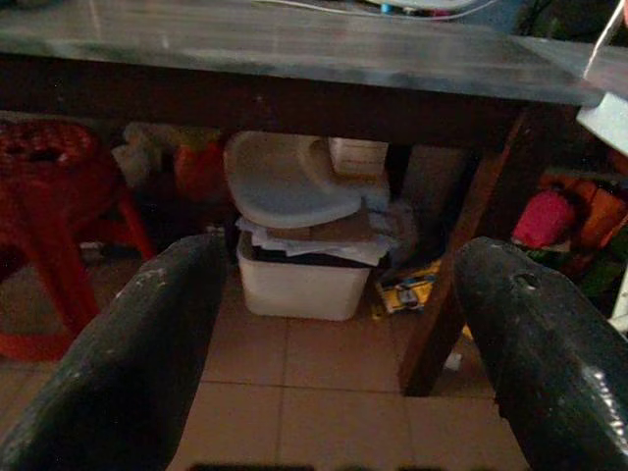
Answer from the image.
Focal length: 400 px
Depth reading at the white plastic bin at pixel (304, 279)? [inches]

35.4 in

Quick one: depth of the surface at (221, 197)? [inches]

39.5 in

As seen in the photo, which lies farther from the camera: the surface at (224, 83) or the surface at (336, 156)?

the surface at (336, 156)

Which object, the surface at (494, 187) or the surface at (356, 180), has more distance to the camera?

the surface at (356, 180)

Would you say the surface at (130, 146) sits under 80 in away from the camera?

yes

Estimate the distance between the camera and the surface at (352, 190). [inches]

37.4 in

